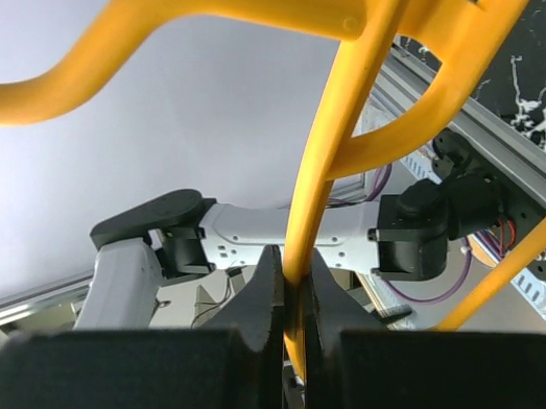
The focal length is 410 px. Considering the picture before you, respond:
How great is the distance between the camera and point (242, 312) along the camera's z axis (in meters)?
0.09

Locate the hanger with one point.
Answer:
[328, 152]

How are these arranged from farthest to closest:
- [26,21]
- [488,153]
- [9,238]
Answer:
[9,238] > [26,21] > [488,153]

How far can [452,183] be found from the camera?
0.43 m

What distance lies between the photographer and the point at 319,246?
1.378ft

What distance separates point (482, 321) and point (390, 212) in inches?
10.48

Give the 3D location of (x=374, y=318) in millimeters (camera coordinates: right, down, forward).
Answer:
(20, 22, 79)

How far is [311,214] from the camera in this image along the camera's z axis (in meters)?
0.10

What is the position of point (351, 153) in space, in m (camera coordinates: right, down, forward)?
(0.018, -0.011, 0.091)

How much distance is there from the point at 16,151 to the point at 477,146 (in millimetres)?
588

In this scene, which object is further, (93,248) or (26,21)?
(93,248)

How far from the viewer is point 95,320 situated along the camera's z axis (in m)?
0.37

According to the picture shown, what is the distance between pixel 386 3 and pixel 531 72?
1.155 ft

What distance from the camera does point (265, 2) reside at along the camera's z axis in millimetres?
70

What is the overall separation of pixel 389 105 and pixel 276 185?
0.842ft

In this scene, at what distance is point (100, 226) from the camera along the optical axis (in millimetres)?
464

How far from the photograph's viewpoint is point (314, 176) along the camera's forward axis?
0.304 feet

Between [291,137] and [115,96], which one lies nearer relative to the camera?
[115,96]
